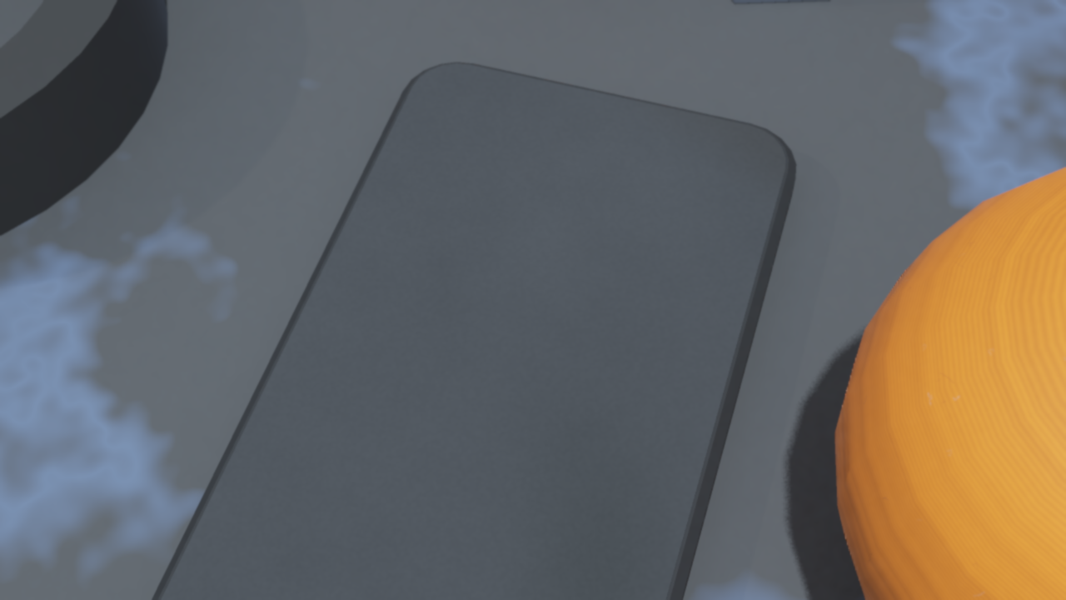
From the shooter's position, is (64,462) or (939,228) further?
(939,228)

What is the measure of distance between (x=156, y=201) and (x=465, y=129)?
56 millimetres

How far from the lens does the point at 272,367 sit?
0.713ft

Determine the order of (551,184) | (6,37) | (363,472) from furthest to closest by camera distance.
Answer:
(6,37)
(551,184)
(363,472)

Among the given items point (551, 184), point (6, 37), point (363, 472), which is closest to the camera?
point (363, 472)

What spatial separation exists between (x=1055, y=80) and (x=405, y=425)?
0.138 meters

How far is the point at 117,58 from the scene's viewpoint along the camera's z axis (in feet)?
0.804

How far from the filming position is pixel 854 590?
20.3 cm

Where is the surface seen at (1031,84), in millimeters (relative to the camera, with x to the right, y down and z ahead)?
(92, -40, 258)

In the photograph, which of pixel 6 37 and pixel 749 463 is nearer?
pixel 749 463

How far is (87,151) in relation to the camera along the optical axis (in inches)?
9.71

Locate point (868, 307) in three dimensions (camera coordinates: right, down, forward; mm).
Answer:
(55, 1, 231)

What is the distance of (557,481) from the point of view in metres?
0.205

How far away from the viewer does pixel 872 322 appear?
177 millimetres

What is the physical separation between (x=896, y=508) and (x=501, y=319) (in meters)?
0.081

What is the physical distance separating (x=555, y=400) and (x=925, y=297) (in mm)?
66

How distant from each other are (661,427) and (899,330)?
5.3 centimetres

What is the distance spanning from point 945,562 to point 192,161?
0.155 metres

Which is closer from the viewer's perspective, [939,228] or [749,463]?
[749,463]

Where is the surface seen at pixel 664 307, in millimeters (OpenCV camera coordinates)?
(21, 1, 222)

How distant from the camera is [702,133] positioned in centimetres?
24.2

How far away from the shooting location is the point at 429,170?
0.783 feet

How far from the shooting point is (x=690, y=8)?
10.67 inches
